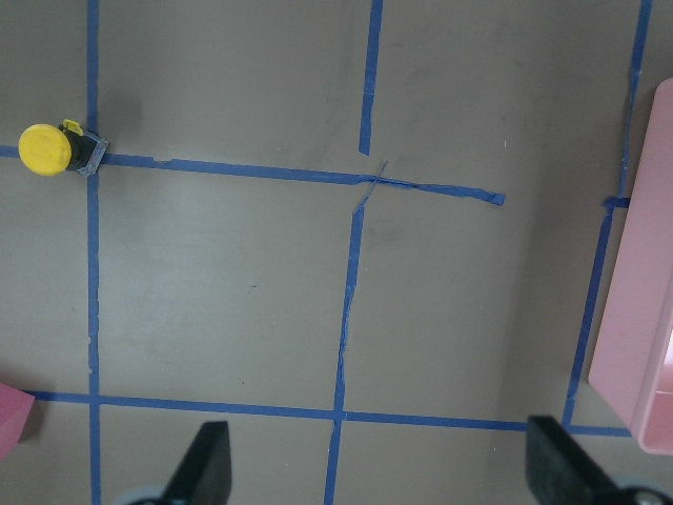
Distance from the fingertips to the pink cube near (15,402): 450 mm.
